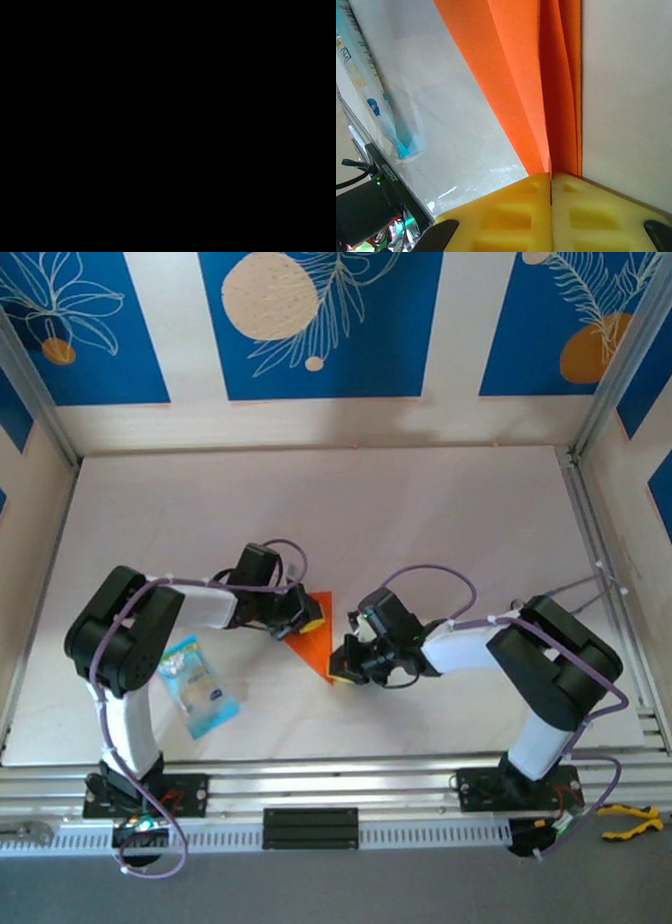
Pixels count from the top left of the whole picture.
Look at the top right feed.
Should the hand be moved left or right to match up with the packet at (362,75)?
Left, that's it.

What is the two-direction offset between the gripper axis and the paper at (512,30)?
You'd go 0.01 meters left and 0.05 meters up.

What distance is the packet at (362,75) from the camera at?
The camera is 0.23 meters from the packet at (362,75).

How far ahead of your fingertips is the paper at (512,30), counting only the way the gripper faces?
Around 0.01 meters forward.

